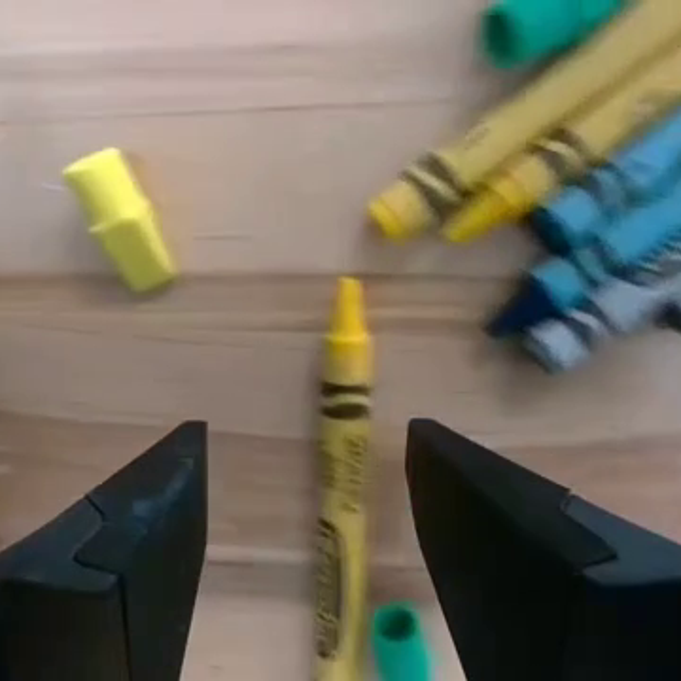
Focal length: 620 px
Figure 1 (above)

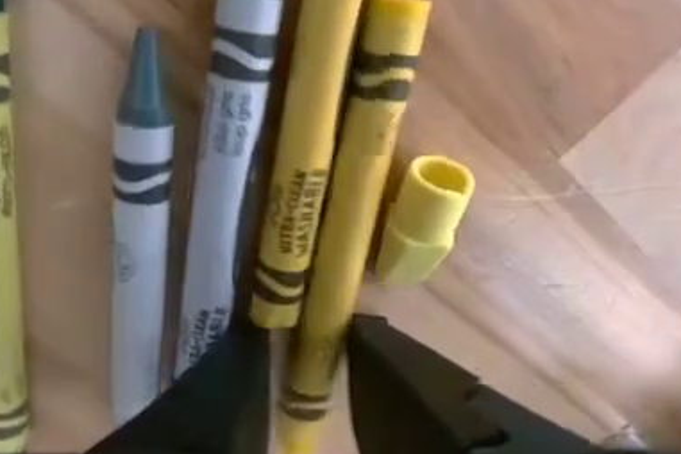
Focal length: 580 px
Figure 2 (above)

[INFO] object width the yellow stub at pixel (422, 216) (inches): 0.4
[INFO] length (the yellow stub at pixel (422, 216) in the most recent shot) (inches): 0.9
